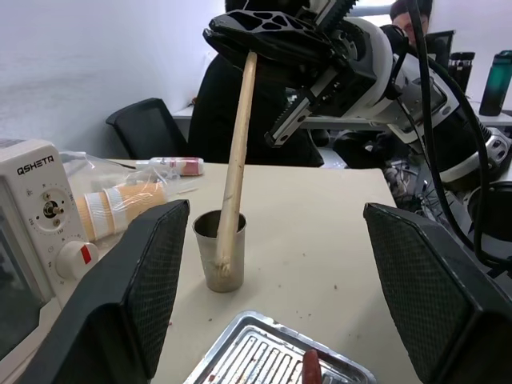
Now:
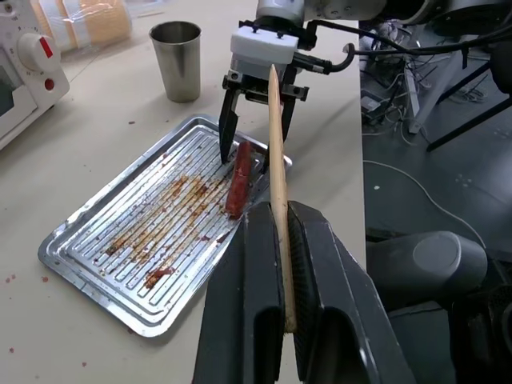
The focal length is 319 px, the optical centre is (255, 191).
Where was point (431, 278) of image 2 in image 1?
out of view
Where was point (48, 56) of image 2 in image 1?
[86, 262]
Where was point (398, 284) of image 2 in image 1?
out of view
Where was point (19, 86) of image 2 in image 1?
[50, 299]
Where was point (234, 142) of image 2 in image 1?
[295, 348]
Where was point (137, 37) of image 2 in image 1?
hidden
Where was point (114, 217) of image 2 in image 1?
out of view
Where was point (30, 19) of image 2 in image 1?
[74, 226]
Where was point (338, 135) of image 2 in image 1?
hidden
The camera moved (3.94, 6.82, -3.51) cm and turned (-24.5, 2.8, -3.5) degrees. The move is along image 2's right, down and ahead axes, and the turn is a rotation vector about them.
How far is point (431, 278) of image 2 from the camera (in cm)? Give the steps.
In image 1: out of view, so can't triangulate
Estimated depth: about 39.1 cm
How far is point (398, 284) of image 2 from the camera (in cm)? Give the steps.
In image 1: out of view, so can't triangulate
Estimated depth: about 41.9 cm
